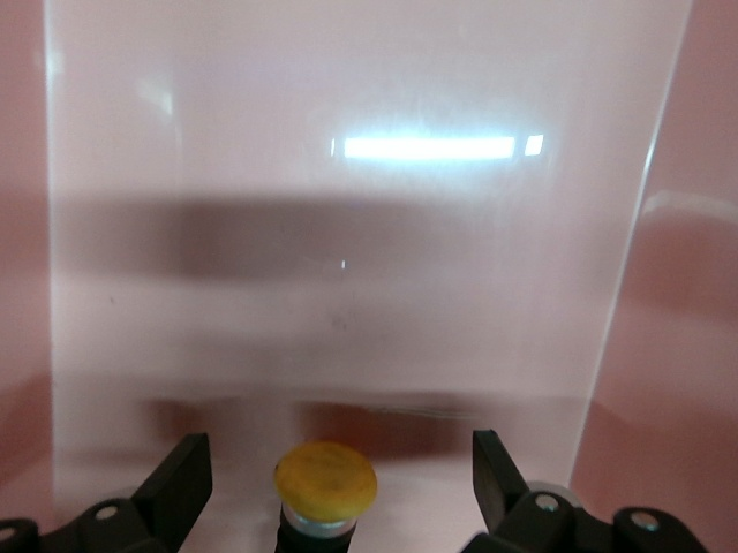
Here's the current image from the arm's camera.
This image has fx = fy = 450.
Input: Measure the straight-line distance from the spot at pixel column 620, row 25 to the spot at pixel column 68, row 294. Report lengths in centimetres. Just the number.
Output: 22.6
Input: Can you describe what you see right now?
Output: I'm looking at the smooth, shiny, pinkish-red inside of what looks like an empty bin or tray, with a bright light reflected in it. At the bottom of my view are my two black gripper fingers, with a round yellow tip between them.
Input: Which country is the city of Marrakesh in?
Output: Marrakesh is in Morocco.
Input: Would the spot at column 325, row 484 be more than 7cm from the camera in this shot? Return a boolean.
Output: True
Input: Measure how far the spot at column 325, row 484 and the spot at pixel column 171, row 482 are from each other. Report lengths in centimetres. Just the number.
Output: 5.8
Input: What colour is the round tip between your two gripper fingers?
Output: Yellow, slightly orange.
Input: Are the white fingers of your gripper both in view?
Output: Both are in view, but they're black, not white.
